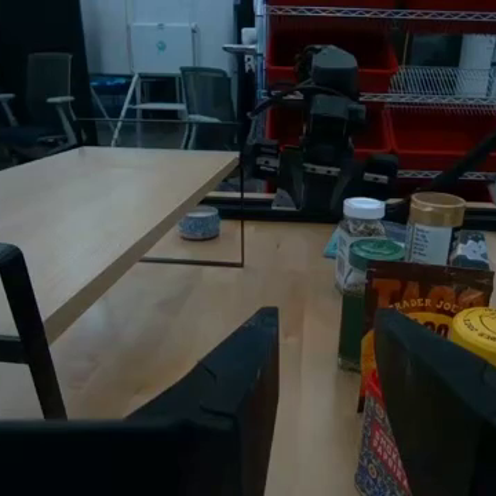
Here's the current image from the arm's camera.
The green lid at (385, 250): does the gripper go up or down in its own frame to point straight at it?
down

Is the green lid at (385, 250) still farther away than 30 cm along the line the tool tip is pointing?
no

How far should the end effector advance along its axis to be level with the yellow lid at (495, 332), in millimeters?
113 mm

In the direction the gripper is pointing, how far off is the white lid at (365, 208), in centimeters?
36.0 cm

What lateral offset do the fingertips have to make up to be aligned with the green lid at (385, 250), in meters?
0.064 m right

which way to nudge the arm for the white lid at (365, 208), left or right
right

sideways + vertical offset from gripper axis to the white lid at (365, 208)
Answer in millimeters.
66 mm right / 62 mm down

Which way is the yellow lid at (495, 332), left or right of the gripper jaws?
right

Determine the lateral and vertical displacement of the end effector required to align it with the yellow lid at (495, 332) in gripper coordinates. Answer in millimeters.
99 mm right / 67 mm down

